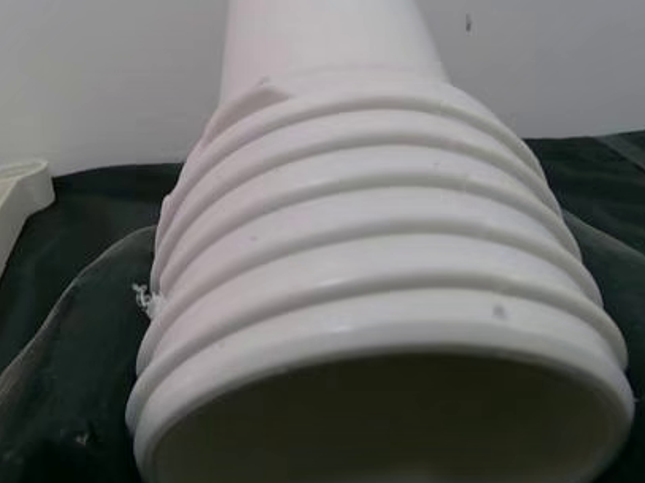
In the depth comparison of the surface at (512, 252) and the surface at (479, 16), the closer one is the surface at (512, 252).
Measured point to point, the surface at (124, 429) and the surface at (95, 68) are 517 mm apart.
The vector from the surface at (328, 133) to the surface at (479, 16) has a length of 492 mm.
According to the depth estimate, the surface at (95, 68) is 518 mm from the camera.
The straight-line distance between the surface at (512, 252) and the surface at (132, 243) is 43 mm.
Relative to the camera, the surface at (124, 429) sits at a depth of 60 mm.
